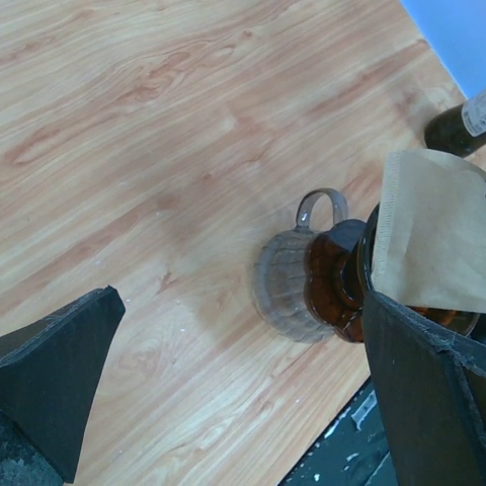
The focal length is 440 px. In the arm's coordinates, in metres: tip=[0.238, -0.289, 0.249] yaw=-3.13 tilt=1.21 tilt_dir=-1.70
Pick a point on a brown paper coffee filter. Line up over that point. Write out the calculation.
Brown paper coffee filter: at (460, 255)
Where the gripper would land: (129, 344)
Offset right in the picture ≈ 0.159 m
Offset up in the picture ≈ 0.044 m
Picture right, in the arm's axes = (cos(yaw), sin(yaw)) = (cos(-3.13), sin(-3.13)) = (-1.000, -0.012)
Picture up, in the arm's axes = (-sin(yaw), cos(yaw)) = (0.012, -1.000)
Move = offset right × picture right + offset up × picture up = 0.159 × (-1.000, -0.012) + 0.044 × (0.012, -1.000) = (-0.158, -0.046) m
Target = tip + move = (0.238, -0.289) + (-0.158, -0.046) = (0.080, -0.335) m
Distance to move = √((-0.158)² + (-0.046)²) = 0.165 m
Already lined up (within 0.02 m)? 0.165 ≥ 0.02, so no
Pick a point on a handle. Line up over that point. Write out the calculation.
Handle: at (337, 199)
Where the gripper would land: (129, 344)
Offset right in the picture ≈ 0.152 m
Offset up in the picture ≈ 0.120 m
Picture right, in the arm's axes = (cos(yaw), sin(yaw)) = (cos(-3.13), sin(-3.13)) = (-1.000, -0.012)
Picture up, in the arm's axes = (-sin(yaw), cos(yaw)) = (0.012, -1.000)
Move = offset right × picture right + offset up × picture up = 0.152 × (-1.000, -0.012) + 0.120 × (0.012, -1.000) = (-0.151, -0.122) m
Target = tip + move = (0.238, -0.289) + (-0.151, -0.122) = (0.087, -0.411) m
Distance to move = √((-0.151)² + (-0.122)²) = 0.194 m
Already lined up (within 0.02 m)? 0.194 ≥ 0.02, so no
